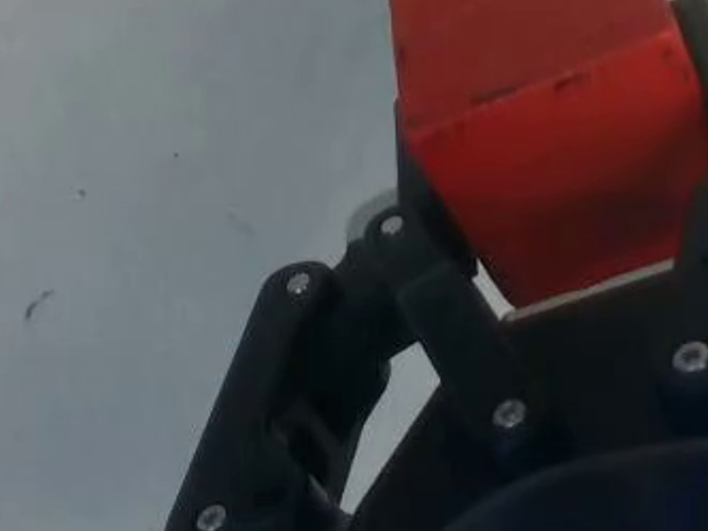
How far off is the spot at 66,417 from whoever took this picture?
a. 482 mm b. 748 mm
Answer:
a
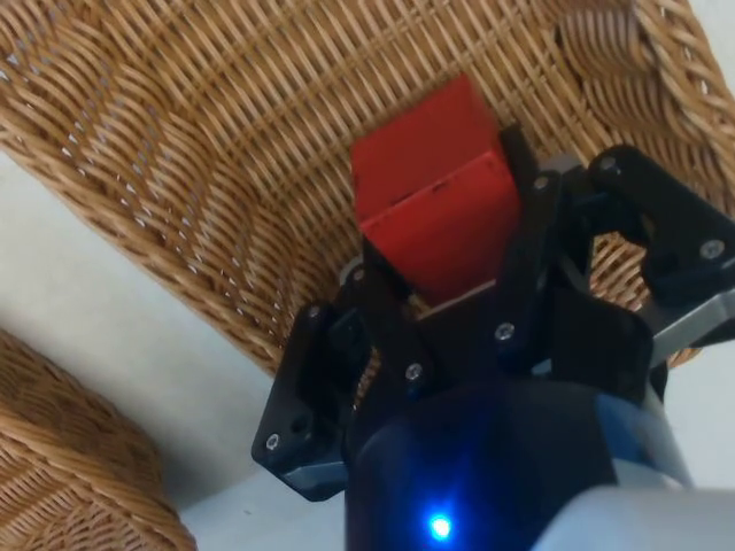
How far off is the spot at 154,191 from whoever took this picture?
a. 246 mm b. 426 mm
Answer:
a
